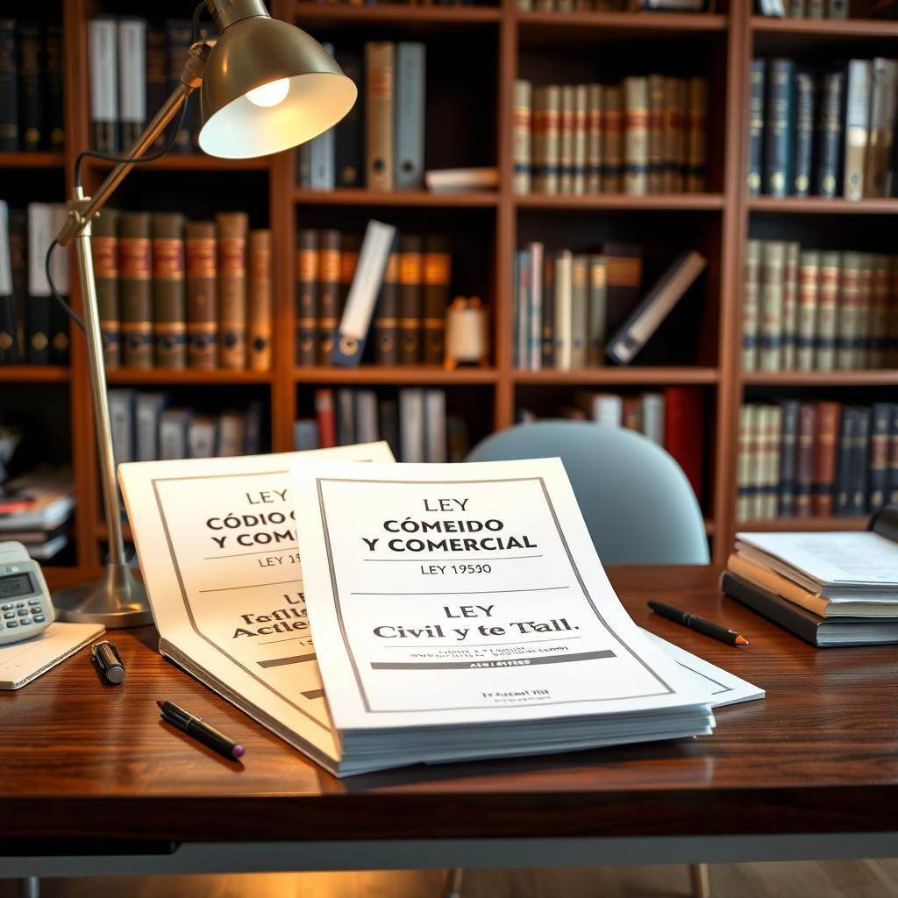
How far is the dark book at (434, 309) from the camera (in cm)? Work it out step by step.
Opposite edges: (437, 237), (436, 364)
True size parallel to the image plane ≈ 30.3 cm
Size in the image = √((437 − 436)² + (364 − 237)²) = 127 px
Focal length ≈ 940 px
Depth = focal length × true size / size in the image = 940 × 30.3 / 127 = 224.3 cm
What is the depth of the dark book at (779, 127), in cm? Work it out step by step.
Opposite edges: (781, 58), (776, 197)
True size parallel to the image plane ≈ 32.6 cm
Size in the image = √((781 − 776)² + (197 − 58)²) = 139 px
Depth = focal length × true size / size in the image = 940 × 32.6 / 139 = 220.5 cm
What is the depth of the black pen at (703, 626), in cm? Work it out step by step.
Opposite edges: (647, 603), (747, 644)
True size parallel to the image plane ≈ 10.1 cm
Size in the image = √((747 − 647)² + (644 − 603)²) = 108 px
Depth = focal length × true size / size in the image = 940 × 10.1 / 108 = 87.9 cm
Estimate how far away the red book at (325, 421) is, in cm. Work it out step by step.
Opposite edges: (323, 388), (328, 447)
True size parallel to the image plane ≈ 13.9 cm
Size in the image = √((328 − 323)² + (447 − 388)²) = 59 px
Depth = focal length × true size / size in the image = 940 × 13.9 / 59 = 221.5 cm
